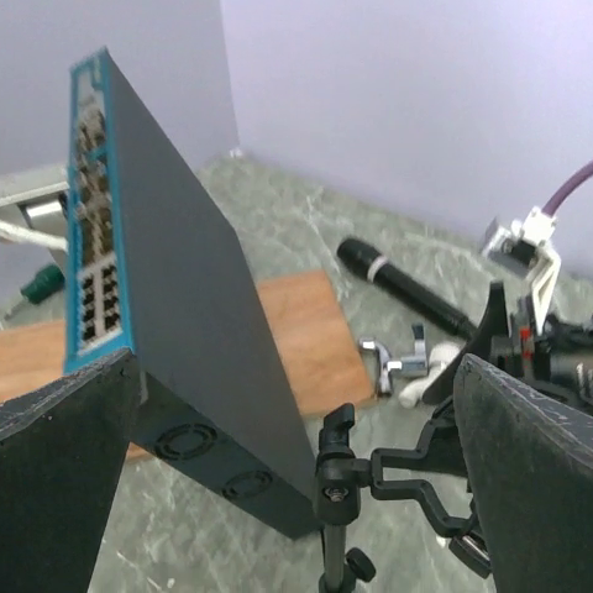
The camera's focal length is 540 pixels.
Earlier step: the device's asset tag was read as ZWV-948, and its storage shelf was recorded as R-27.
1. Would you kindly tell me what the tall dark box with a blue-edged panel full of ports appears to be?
It appears to be a network switch or a similar piece of networking equipment.
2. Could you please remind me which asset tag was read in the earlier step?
ZWV-948
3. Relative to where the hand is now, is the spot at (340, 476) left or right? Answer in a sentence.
To line up with the spot at (340, 476), the gripper must shift right.
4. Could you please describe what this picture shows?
A dark box with a blue-edged panel of ports is tilted between two dark gripper fingers above a grey-green marbled surface, with a wooden board, a black cylindrical object with a light band, metal fittings and a black clamp-like stand nearby.
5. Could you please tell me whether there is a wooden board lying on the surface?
Yes, a wooden board is lying on the surface.
